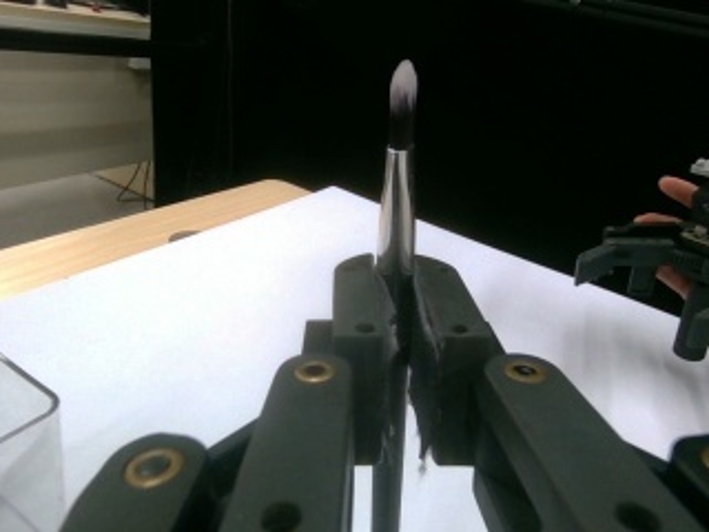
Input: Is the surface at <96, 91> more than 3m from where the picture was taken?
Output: no
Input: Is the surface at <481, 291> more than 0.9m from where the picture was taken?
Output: no
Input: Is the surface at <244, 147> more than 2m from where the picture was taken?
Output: no
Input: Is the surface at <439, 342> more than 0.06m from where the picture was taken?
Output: yes
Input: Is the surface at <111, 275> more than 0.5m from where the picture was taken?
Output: no
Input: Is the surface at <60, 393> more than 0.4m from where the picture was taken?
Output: no
